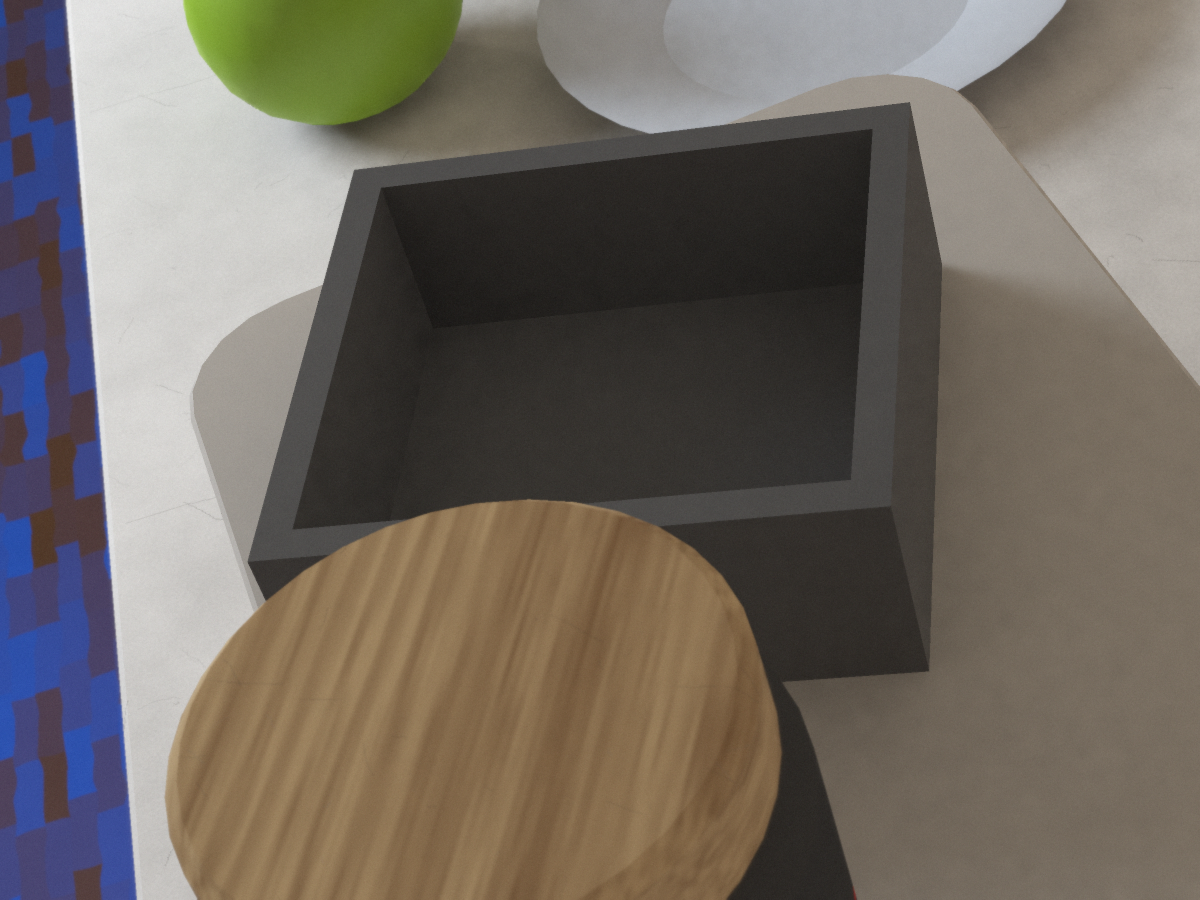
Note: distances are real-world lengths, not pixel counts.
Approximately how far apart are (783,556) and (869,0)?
1.435ft

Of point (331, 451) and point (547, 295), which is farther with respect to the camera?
point (547, 295)

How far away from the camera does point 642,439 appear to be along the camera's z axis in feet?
1.529

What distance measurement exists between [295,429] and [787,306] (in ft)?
0.313

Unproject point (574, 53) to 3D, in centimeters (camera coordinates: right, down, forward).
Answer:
(-0.8, -11.7, 80.9)

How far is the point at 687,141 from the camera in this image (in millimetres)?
467

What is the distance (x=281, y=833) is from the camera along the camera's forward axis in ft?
0.904

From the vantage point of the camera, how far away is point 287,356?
510 mm

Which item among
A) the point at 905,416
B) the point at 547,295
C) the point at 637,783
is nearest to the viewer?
the point at 637,783

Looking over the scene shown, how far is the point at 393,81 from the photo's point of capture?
805mm

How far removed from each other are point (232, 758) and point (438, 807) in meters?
0.025

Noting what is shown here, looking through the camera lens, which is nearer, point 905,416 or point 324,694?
point 324,694

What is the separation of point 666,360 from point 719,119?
0.304 meters

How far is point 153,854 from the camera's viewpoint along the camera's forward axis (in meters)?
0.642

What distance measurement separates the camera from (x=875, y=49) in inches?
31.25

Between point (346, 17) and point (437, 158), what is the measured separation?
0.173ft

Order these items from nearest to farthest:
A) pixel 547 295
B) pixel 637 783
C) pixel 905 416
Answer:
pixel 637 783 → pixel 905 416 → pixel 547 295

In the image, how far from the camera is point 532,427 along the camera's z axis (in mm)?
475

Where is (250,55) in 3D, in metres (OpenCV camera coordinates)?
(-0.101, -0.114, 0.794)

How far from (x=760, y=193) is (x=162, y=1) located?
0.487 m

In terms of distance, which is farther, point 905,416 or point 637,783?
point 905,416

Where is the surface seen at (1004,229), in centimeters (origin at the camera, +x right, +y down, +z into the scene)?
(7.2, -3.9, 48.8)

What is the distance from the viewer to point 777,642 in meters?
0.417
